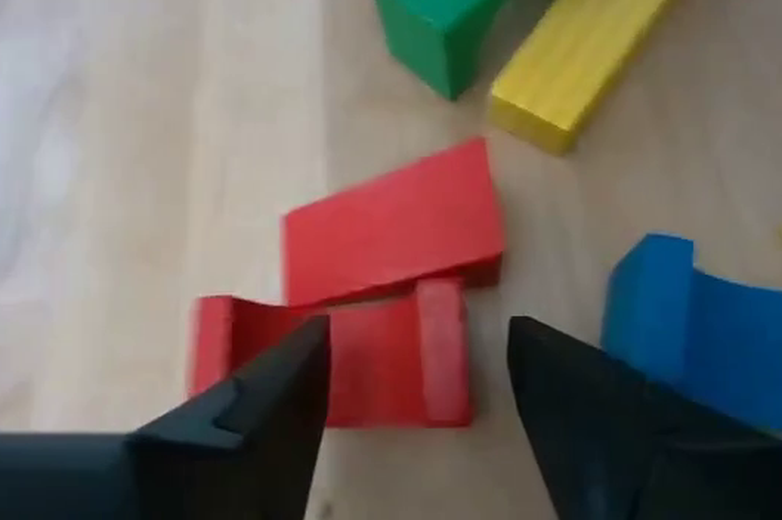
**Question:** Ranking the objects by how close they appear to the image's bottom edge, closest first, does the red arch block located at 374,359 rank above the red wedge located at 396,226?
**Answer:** Yes.

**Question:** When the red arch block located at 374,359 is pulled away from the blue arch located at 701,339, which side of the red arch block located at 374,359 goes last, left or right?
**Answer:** Right.

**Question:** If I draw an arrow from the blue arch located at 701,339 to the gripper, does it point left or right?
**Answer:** Left.

